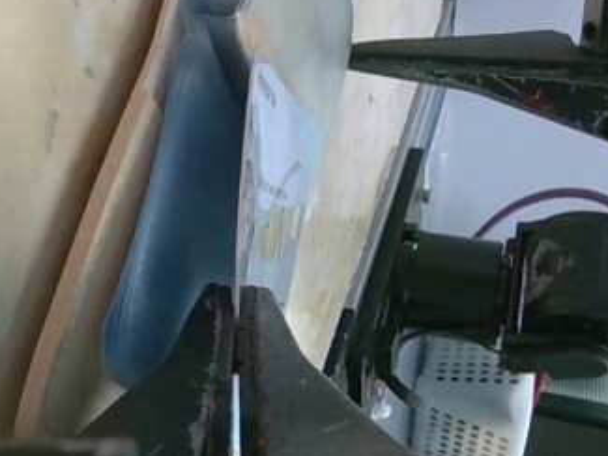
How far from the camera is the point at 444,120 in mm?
746

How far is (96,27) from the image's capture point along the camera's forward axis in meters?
0.123

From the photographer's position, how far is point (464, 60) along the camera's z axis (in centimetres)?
22.9

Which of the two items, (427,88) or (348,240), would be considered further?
(427,88)

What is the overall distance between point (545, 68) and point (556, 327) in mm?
249

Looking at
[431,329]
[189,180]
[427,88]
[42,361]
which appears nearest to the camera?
[42,361]

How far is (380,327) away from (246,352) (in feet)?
1.150

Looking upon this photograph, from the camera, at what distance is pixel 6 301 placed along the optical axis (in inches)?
4.36

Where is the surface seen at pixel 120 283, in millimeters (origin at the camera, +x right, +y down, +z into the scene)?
(-30, 9, 131)

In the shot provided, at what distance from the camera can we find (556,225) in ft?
1.500

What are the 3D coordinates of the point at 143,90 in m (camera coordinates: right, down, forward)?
(-0.027, -0.023, 0.134)

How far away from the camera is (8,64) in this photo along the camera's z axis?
102mm

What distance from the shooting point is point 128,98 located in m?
0.137

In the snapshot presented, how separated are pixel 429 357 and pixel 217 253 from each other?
0.740 m

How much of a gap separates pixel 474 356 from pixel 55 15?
0.778 meters

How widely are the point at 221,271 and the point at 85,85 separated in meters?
0.047

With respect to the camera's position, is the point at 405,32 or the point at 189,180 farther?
the point at 405,32

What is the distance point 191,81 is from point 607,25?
16.7 cm

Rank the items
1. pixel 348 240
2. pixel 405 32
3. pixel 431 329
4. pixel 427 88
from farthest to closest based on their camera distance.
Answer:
pixel 427 88 → pixel 431 329 → pixel 405 32 → pixel 348 240

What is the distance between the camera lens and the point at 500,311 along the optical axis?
0.466 m

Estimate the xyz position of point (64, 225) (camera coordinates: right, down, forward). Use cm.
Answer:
(-3.7, 0.0, 12.3)

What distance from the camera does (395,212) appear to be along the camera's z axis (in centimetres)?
48.7
